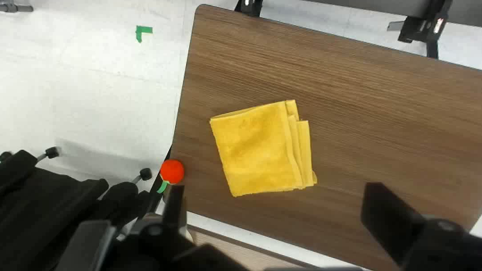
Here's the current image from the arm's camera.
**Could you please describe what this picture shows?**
A folded yellow cloth lies on a brown wood-grain surface, seen from above, with dark gripper parts along the bottom edge and a pale floor beyond.

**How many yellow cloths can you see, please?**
There is one yellow cloth.

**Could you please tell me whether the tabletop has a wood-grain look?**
Yes, it does.

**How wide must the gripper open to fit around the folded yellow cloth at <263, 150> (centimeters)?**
19.1 centimetres

